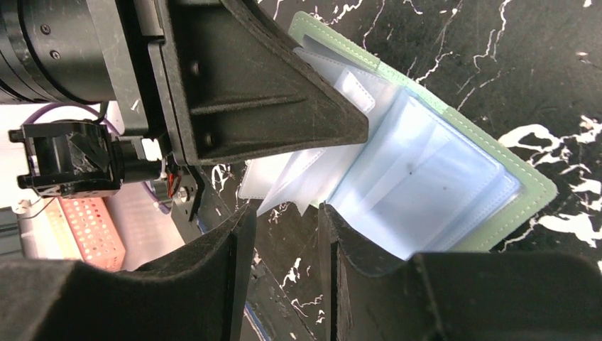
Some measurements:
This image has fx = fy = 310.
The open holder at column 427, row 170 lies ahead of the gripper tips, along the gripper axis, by 2cm.
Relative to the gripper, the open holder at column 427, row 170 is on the right.
